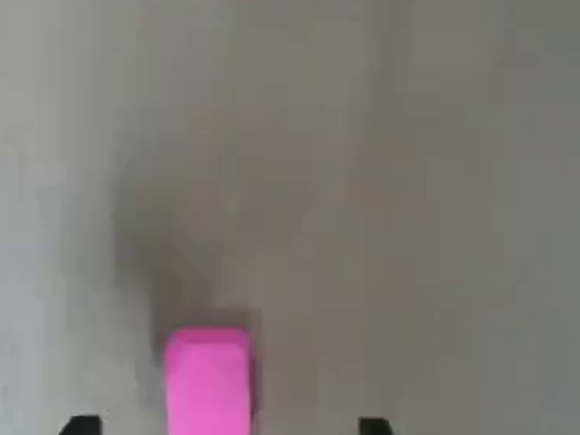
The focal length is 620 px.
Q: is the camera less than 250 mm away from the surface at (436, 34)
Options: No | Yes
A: Yes
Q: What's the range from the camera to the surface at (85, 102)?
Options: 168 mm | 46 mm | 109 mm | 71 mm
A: 168 mm
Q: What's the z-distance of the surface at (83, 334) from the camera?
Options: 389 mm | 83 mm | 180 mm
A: 180 mm
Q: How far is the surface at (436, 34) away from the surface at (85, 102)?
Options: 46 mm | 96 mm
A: 96 mm
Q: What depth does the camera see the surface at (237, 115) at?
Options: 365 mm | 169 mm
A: 169 mm
